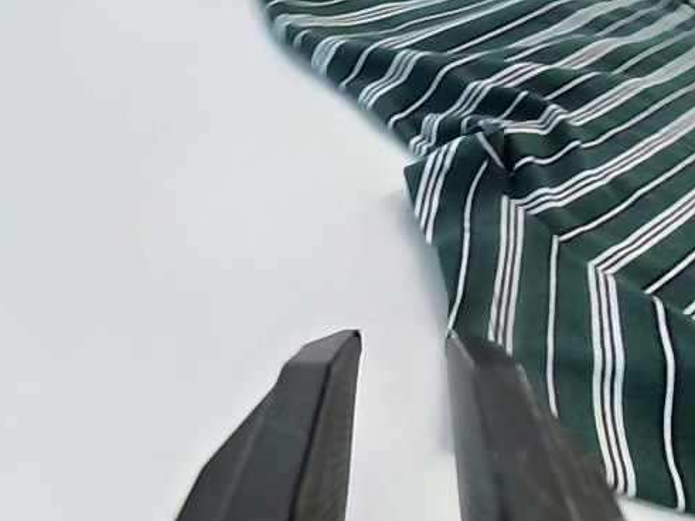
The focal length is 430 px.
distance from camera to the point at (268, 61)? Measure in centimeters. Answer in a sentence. Along the camera's viewing axis, the point at (268, 61) is 26 centimeters out.
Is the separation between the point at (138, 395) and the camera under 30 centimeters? yes
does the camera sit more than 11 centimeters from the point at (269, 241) yes
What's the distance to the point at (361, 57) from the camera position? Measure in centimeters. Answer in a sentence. The distance between the lens and the point at (361, 57) is 25 centimeters.
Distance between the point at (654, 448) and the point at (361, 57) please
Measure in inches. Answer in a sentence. Taking depth into account, the point at (654, 448) and the point at (361, 57) are 9 inches apart.
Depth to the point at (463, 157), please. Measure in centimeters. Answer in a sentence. In camera coordinates, the point at (463, 157) has a depth of 19 centimeters.
